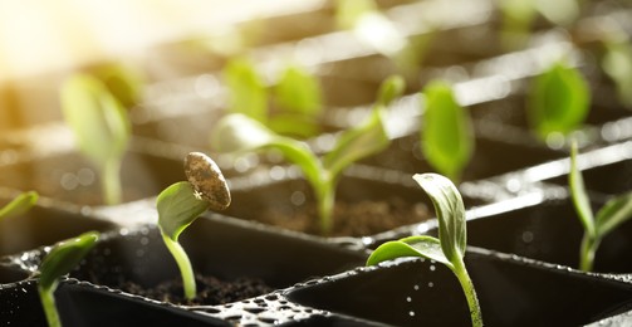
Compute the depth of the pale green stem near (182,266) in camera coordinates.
44 centimeters
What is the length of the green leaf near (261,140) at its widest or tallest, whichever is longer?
3 centimeters
